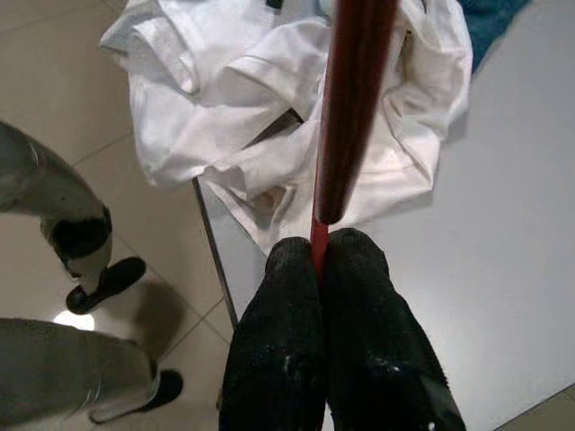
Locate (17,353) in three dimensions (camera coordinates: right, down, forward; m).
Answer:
(-0.252, 0.132, 0.339)

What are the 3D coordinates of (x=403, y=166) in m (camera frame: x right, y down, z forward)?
(0.090, -0.035, 0.280)

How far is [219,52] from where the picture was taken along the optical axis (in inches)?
10.92

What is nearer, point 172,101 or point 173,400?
point 172,101

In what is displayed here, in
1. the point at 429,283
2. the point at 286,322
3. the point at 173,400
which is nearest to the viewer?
the point at 286,322

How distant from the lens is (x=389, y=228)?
0.892 ft

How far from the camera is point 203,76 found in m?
0.275

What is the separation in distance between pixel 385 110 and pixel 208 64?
143mm

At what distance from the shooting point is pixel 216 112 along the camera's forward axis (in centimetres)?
27.9

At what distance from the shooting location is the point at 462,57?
304mm

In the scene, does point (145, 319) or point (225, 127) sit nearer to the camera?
point (225, 127)

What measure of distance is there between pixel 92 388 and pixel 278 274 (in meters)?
0.472

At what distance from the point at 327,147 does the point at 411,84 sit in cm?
27.8

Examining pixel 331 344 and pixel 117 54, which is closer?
pixel 331 344

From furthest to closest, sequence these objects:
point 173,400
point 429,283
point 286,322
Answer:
point 173,400 → point 429,283 → point 286,322

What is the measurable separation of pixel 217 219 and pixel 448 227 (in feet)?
0.587

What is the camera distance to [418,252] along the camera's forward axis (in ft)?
0.877

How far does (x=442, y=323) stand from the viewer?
0.247m

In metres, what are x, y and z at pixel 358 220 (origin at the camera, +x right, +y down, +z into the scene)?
(0.051, 0.006, 0.262)

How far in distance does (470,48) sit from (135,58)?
0.281 meters

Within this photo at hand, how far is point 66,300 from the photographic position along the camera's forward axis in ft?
2.753

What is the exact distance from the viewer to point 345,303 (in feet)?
0.224

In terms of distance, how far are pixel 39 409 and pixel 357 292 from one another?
423 millimetres
